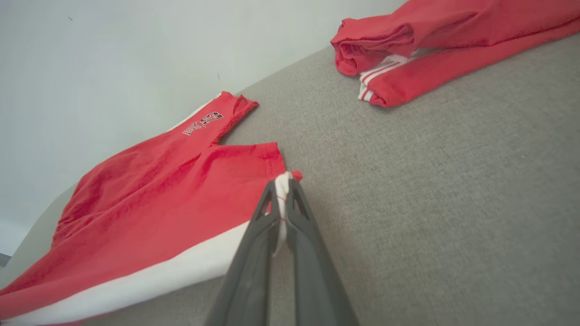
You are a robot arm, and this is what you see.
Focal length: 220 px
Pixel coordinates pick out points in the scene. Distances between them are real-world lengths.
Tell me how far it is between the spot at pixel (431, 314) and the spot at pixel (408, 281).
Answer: 18 mm
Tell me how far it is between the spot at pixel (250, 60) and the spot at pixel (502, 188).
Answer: 523 mm
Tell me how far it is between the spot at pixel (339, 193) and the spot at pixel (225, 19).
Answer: 475 mm
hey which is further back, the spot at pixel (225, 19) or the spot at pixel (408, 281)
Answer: The spot at pixel (225, 19)
